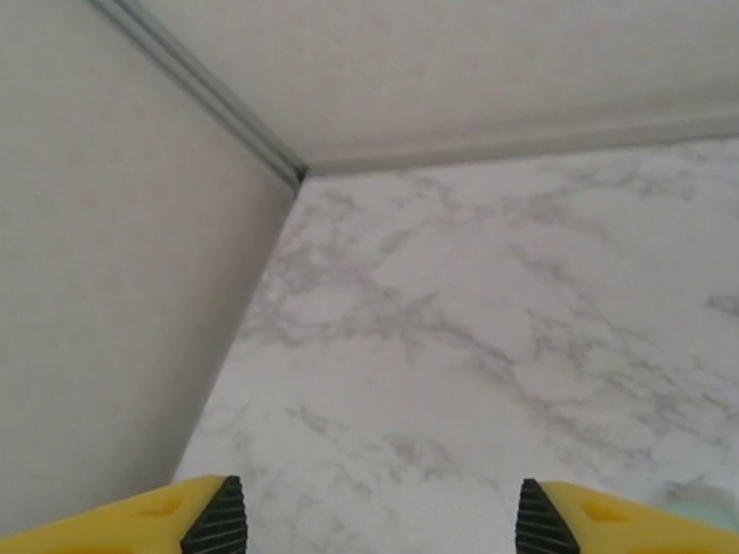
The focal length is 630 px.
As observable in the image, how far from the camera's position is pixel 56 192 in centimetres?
70.0

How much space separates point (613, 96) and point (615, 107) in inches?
0.72

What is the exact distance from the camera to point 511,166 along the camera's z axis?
27.39 inches

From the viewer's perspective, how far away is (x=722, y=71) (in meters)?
0.543

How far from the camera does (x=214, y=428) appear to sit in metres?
0.759

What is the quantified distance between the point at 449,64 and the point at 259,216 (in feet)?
1.309

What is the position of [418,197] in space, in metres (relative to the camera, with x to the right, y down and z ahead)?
(0.060, -0.097, 0.757)

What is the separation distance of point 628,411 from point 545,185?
259mm

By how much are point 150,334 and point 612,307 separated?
55.4cm

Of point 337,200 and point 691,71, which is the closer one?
point 691,71

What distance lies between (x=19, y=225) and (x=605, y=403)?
61.1 centimetres

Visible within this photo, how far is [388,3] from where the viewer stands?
595 millimetres

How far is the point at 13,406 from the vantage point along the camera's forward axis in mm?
671

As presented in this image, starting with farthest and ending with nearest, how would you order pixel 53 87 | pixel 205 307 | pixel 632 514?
pixel 205 307
pixel 53 87
pixel 632 514

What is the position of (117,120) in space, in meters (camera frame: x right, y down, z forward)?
(-0.305, -0.190, 0.753)

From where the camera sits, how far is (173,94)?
81.0 centimetres

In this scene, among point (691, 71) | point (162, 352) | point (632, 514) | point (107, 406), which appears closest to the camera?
point (632, 514)

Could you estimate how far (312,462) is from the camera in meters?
0.651

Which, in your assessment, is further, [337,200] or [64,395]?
[337,200]

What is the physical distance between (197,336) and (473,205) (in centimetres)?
41.5

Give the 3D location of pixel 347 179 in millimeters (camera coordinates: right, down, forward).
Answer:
(-31, -134, 859)

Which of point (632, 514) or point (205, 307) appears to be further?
point (205, 307)

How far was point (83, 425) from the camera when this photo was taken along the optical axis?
0.732m
